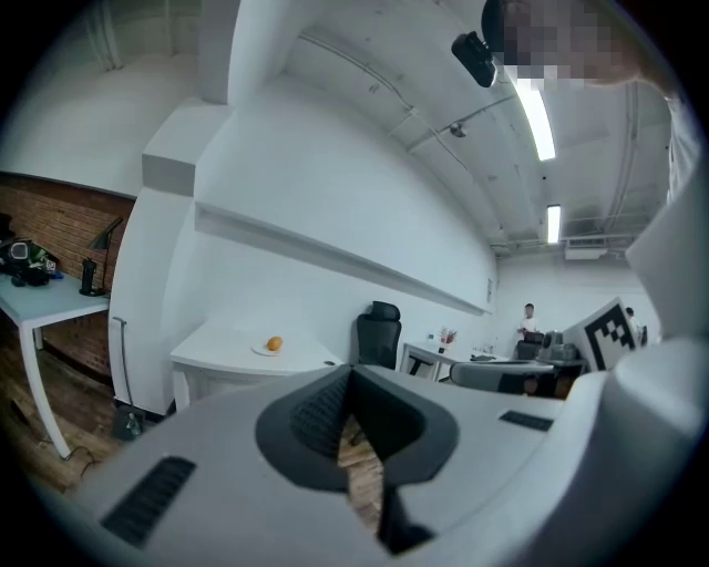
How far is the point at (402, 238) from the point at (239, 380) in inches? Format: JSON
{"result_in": 65.6}

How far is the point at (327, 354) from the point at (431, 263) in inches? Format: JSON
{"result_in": 62.9}

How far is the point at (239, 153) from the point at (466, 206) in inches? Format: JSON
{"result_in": 131.2}

